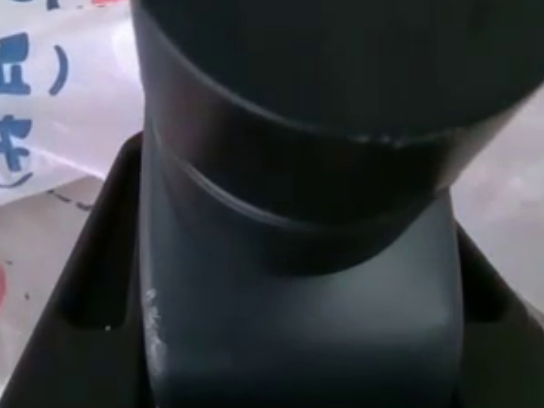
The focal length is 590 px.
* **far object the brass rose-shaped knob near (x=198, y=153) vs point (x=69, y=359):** no brass rose-shaped knob in view
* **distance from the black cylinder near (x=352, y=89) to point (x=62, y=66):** 0.136 m
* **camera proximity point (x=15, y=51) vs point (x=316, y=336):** point (x=316, y=336)
